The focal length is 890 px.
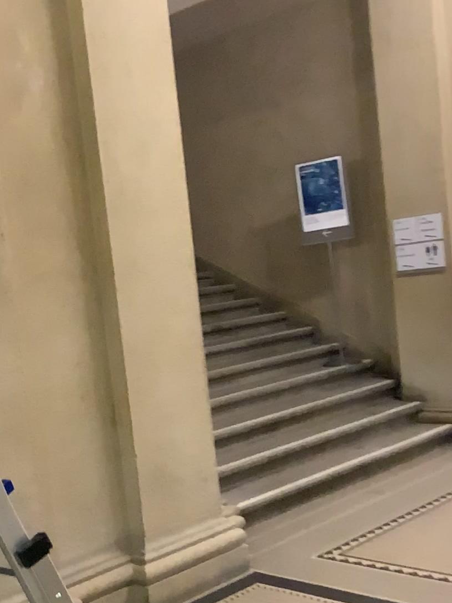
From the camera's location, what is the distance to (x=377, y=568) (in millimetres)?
4339

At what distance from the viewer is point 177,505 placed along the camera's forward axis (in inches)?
171

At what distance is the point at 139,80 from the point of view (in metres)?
4.23

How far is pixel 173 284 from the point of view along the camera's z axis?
4375 millimetres

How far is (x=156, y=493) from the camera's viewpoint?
14.0ft

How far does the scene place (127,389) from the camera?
4.17m

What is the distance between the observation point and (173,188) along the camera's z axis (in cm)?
442

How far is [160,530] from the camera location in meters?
4.27

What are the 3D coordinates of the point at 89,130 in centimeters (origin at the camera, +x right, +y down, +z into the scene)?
(-63, -79, 413)

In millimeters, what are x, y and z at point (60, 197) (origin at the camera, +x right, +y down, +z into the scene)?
(-751, -472, 4015)

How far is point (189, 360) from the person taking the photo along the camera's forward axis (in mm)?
4449

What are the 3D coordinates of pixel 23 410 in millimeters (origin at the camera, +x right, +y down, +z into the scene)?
(-872, 464, 3743)
